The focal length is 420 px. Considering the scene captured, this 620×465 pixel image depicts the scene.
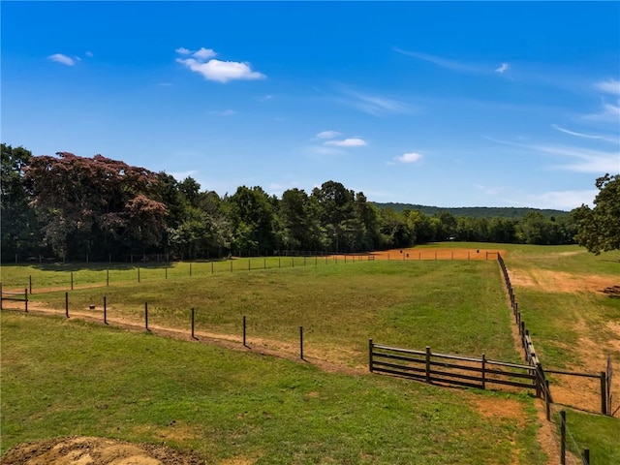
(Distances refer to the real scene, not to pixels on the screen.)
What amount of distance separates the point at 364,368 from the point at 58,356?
451 inches

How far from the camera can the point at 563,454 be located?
8758 millimetres

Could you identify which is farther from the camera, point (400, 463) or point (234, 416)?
point (234, 416)

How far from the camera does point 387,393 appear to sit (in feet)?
41.7

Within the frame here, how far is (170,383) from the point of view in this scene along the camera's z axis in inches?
520

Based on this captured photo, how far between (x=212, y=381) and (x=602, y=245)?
36.5 m

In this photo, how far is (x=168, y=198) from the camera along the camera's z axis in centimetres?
6869

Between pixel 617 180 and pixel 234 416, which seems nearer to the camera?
pixel 234 416

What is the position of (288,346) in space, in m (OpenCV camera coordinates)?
(-0.94, 4.90, 17.92)

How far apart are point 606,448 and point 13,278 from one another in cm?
4433

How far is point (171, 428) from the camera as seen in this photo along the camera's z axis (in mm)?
10133

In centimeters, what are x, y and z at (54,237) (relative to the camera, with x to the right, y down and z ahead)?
(-3034, 63, 4953)

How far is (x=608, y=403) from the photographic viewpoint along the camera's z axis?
12.2m

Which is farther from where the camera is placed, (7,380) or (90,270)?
(90,270)

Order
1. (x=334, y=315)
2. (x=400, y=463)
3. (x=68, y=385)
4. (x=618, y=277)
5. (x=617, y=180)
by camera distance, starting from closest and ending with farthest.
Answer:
1. (x=400, y=463)
2. (x=68, y=385)
3. (x=334, y=315)
4. (x=617, y=180)
5. (x=618, y=277)

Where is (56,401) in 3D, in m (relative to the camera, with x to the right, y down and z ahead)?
(-7.15, 4.77, 11.76)

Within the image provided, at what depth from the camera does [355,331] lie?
20938mm

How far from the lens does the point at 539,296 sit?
107 feet

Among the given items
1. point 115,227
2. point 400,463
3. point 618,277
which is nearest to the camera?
point 400,463

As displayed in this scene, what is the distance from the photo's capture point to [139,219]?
177 feet

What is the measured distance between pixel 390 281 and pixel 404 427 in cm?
3099

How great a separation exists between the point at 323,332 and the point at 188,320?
24.4ft

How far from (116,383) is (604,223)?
38544mm
